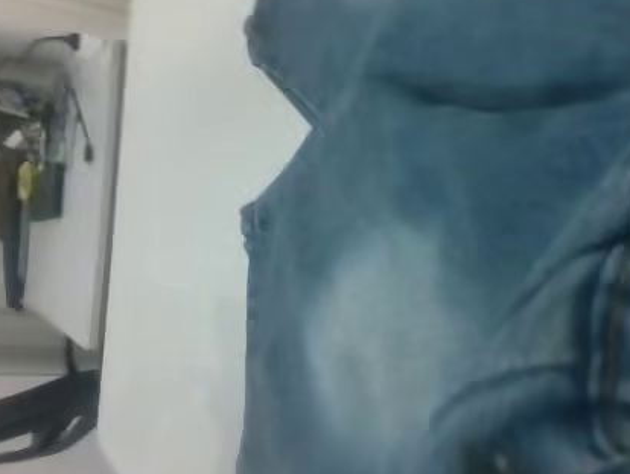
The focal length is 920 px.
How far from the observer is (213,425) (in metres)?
0.57

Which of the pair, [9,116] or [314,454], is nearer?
[314,454]

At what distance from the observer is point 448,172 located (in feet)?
1.04

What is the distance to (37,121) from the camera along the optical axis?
2.67 m

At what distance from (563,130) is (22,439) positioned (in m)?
2.04

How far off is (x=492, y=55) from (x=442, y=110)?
0.03 metres

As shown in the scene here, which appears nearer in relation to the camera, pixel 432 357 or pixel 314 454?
pixel 432 357

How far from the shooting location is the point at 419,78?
0.36m

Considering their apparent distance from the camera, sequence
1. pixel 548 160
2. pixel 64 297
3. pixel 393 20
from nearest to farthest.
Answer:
pixel 548 160 → pixel 393 20 → pixel 64 297

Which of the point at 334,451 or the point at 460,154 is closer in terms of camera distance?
the point at 460,154

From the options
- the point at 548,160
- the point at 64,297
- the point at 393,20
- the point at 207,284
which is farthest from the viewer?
the point at 64,297

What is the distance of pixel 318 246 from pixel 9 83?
2.33 m

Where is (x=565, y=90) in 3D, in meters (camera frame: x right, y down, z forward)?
(0.075, -0.044, 0.274)

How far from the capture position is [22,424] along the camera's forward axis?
6.898 feet

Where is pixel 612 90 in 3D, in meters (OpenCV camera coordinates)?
(0.082, -0.040, 0.254)

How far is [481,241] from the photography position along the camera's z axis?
11.85 inches

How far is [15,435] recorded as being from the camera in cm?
209.9

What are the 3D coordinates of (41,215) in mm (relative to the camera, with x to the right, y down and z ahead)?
(-759, -58, 2654)

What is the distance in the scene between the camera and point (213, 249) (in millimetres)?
599

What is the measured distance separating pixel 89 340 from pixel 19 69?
3.000 feet

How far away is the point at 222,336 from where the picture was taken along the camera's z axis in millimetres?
567

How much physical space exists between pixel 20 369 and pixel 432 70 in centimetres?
353.6

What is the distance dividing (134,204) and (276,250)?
357 mm
